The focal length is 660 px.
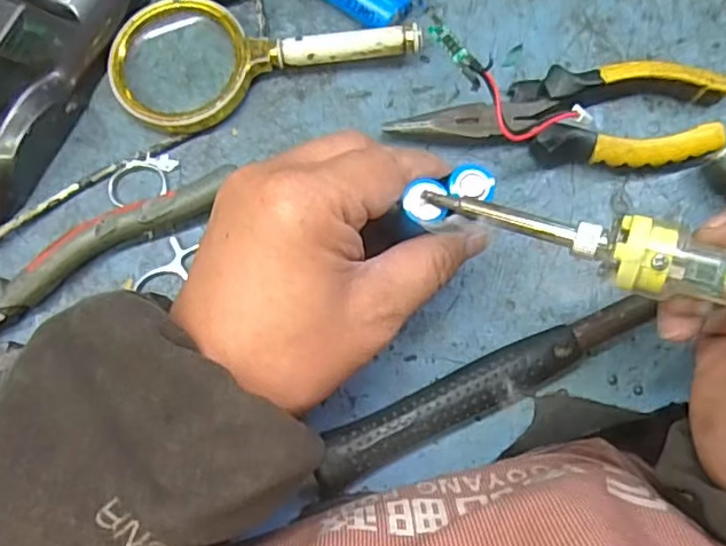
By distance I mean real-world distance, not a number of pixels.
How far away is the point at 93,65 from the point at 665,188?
0.290 metres

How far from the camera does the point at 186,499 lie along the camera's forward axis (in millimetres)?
206

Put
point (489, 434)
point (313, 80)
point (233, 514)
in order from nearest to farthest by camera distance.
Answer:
point (233, 514) → point (489, 434) → point (313, 80)

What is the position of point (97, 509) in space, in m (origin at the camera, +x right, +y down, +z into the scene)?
(-0.081, 0.072, 0.200)

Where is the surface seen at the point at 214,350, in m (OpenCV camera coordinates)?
(-0.051, 0.027, 0.223)

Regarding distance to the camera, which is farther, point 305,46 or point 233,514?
point 305,46

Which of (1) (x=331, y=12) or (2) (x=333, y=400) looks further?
(1) (x=331, y=12)

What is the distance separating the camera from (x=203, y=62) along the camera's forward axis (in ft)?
1.085

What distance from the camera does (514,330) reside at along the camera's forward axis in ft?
1.006

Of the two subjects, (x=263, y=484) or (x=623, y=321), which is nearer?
(x=263, y=484)

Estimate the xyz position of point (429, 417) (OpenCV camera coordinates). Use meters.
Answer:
(0.029, 0.062, 0.281)

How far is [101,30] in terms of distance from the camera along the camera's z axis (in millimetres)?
322

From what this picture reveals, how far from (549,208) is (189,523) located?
0.215 metres

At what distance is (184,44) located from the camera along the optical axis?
13.00 inches

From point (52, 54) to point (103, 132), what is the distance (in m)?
0.041

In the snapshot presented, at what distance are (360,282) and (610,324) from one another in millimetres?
126

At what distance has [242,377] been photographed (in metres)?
0.222

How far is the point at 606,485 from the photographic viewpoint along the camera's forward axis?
0.749 feet

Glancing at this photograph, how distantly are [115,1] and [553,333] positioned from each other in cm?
26.5

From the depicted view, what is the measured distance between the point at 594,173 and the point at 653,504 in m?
0.161

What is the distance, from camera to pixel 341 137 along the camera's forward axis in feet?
0.857

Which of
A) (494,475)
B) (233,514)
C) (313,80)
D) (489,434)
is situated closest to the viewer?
(233,514)

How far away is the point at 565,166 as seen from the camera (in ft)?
1.062
